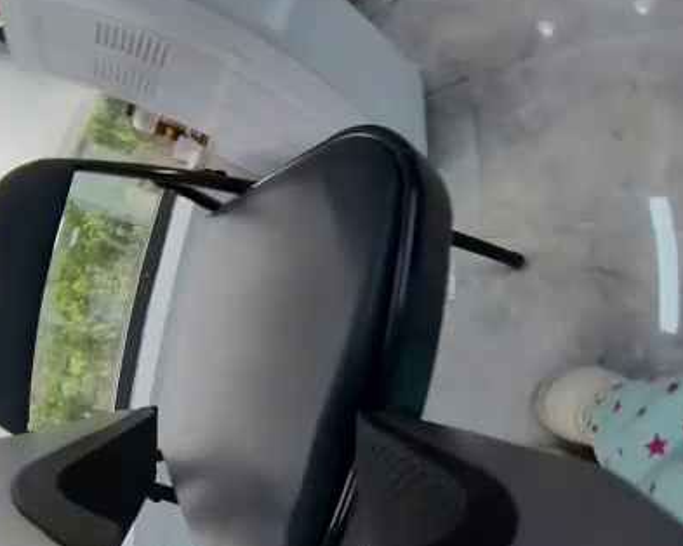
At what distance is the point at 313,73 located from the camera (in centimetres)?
33.1

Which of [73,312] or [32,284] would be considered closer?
[32,284]

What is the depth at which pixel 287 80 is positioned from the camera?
340mm

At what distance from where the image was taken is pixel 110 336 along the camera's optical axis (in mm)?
610

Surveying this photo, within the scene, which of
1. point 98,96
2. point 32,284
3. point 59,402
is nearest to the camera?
point 32,284

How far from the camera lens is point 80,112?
0.527m

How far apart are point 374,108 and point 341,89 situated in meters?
0.074

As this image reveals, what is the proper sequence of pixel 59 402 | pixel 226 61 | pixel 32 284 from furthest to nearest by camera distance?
1. pixel 59 402
2. pixel 226 61
3. pixel 32 284

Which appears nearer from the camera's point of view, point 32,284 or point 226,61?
point 32,284

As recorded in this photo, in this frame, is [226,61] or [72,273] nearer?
[226,61]

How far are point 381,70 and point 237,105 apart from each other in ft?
0.905

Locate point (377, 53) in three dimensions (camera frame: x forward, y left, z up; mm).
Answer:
(449, -96, 422)

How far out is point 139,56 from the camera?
0.817 ft

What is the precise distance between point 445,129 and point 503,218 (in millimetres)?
247

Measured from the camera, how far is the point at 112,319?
2.029 ft

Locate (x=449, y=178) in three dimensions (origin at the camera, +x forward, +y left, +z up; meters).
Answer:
(0.511, -0.213, 0.180)

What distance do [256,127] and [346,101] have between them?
17.9 centimetres

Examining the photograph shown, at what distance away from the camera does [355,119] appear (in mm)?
410

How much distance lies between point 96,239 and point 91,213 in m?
0.093

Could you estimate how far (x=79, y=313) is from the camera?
0.540 metres

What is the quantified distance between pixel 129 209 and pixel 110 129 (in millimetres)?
318

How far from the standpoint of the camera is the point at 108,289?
0.615m

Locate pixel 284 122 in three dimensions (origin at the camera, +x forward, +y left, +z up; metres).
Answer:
(0.430, 0.089, 0.269)
